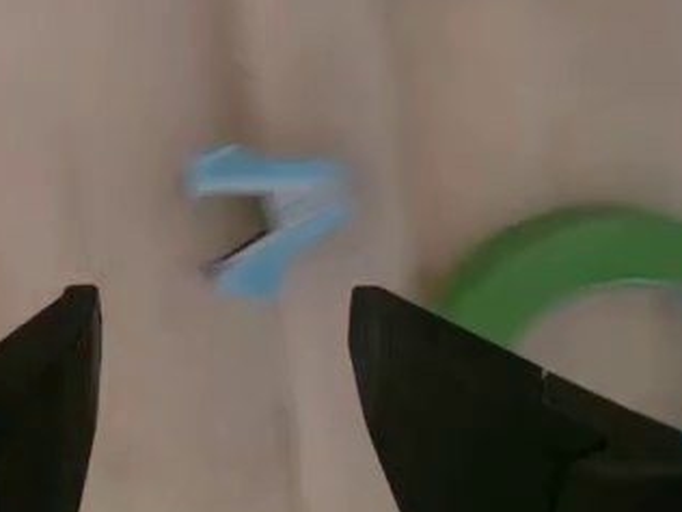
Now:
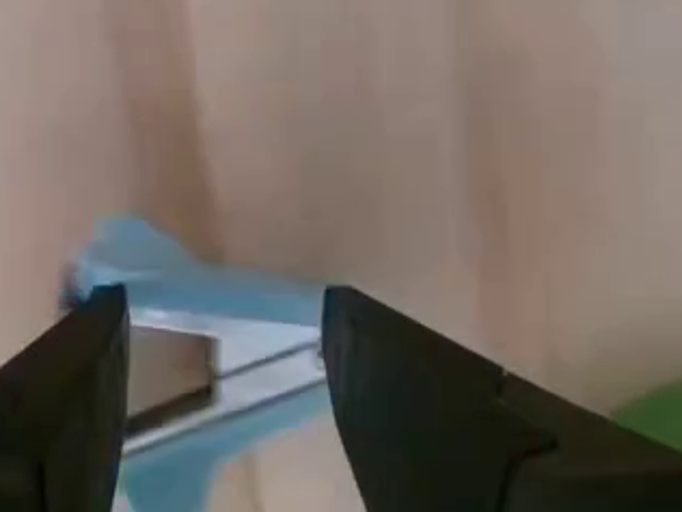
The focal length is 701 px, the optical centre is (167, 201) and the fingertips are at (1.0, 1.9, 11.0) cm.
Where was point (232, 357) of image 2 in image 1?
[281, 201]
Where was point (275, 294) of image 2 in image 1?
[303, 172]
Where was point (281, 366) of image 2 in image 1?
[311, 201]
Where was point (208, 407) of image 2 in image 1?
[268, 233]
